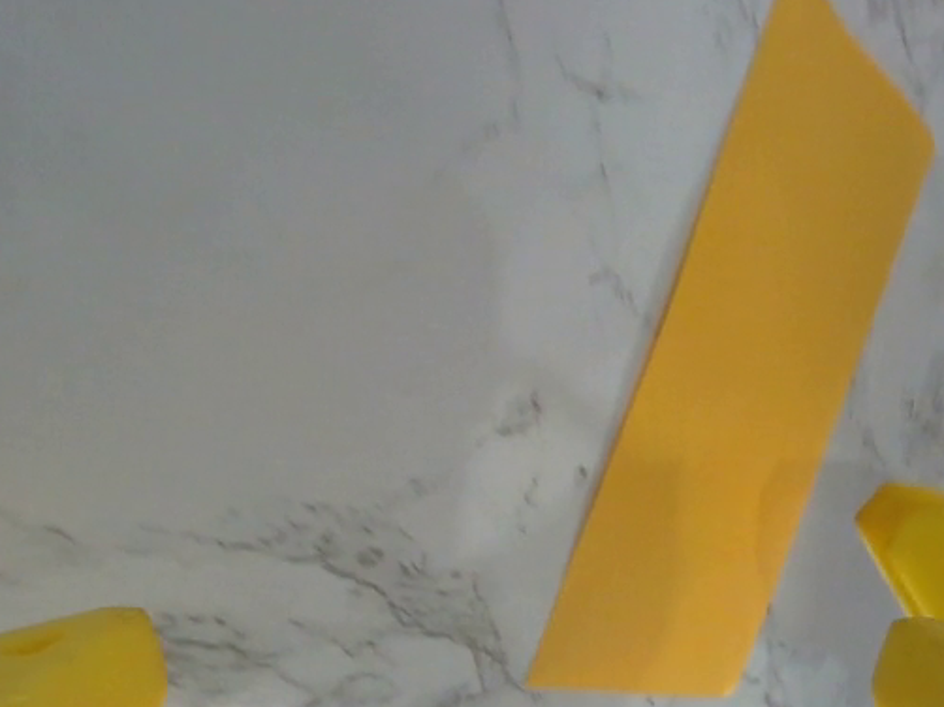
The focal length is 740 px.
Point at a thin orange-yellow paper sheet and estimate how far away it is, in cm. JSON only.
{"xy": [683, 548], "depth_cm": 21.6}
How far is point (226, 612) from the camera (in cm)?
13.2
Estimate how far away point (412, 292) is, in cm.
13.9
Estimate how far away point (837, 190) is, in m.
0.221
